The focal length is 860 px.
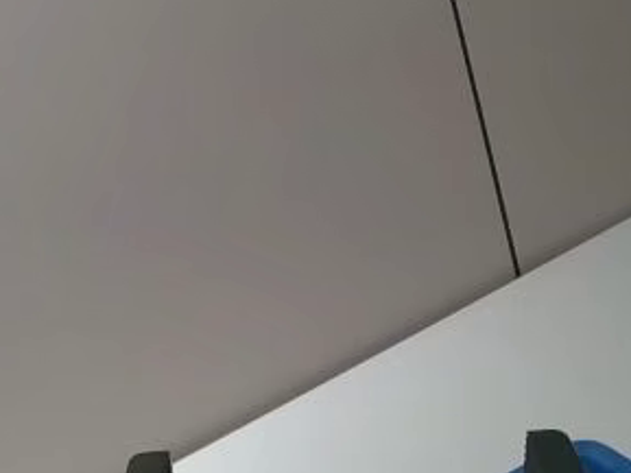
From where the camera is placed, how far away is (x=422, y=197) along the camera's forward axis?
599mm

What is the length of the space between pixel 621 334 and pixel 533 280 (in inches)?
3.89

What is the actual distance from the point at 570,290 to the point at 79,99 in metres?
0.359

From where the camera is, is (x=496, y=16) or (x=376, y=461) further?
(x=496, y=16)

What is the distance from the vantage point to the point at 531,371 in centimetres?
53.7

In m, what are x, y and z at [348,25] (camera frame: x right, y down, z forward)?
(0.021, -0.136, 0.544)

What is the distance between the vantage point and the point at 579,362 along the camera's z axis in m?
0.532

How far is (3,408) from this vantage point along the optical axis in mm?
488

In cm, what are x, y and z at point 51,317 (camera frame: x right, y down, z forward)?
(-15.0, 4.5, 49.0)

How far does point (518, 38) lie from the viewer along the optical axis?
1.992ft

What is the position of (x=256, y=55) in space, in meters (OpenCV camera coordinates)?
(-0.036, -0.111, 0.519)

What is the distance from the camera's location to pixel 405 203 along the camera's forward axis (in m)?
0.593

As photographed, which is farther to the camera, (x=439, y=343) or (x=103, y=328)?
(x=439, y=343)

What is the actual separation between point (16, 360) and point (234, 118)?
0.618 feet

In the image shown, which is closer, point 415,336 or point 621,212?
point 415,336

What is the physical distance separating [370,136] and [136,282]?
180 mm

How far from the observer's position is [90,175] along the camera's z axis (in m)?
0.484

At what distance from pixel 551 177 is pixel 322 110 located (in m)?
0.203

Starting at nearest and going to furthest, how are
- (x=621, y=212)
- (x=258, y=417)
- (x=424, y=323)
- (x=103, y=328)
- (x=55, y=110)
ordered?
(x=55, y=110) → (x=103, y=328) → (x=258, y=417) → (x=424, y=323) → (x=621, y=212)

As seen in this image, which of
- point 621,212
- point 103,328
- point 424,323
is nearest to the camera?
point 103,328

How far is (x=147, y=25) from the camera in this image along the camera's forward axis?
48.4 cm

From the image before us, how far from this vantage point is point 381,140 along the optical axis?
57.3 centimetres

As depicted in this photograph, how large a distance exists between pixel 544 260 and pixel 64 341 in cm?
36.2
